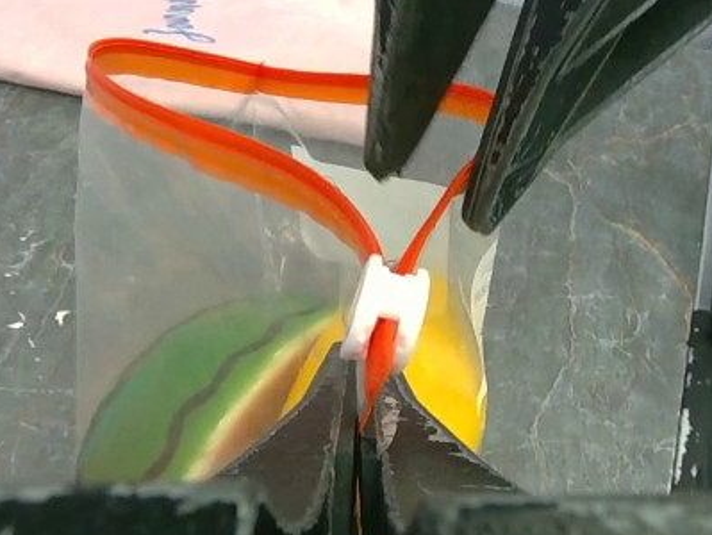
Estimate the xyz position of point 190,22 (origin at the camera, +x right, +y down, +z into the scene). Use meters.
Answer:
(-0.138, -0.204, 0.580)

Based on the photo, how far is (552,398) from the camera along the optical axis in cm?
38.4

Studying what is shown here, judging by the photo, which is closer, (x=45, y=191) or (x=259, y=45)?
(x=45, y=191)

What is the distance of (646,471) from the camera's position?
356 millimetres

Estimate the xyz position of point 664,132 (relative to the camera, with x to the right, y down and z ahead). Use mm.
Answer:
(249, -109, 554)

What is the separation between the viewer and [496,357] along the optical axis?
0.402 m

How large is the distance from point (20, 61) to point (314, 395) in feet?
1.779

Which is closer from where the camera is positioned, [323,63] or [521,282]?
[521,282]

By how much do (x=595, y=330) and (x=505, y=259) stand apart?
0.241 ft

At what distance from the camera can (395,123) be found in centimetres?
15.8

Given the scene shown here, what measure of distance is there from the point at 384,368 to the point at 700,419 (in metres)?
0.323

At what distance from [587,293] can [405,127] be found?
0.310 m

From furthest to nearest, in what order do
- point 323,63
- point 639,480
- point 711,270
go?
point 323,63
point 711,270
point 639,480

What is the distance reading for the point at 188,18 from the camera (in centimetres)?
58.6

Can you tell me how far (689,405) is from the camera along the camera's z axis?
38.4 cm

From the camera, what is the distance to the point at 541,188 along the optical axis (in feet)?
1.652

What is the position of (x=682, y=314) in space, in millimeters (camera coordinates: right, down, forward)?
(203, 29, 427)

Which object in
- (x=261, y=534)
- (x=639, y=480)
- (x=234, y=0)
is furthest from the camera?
(x=234, y=0)

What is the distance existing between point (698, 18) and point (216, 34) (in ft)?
1.535

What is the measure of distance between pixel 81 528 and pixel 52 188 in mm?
499

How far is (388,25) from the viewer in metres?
0.146

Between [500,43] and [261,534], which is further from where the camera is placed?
[500,43]

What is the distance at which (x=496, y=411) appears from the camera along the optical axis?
379 millimetres
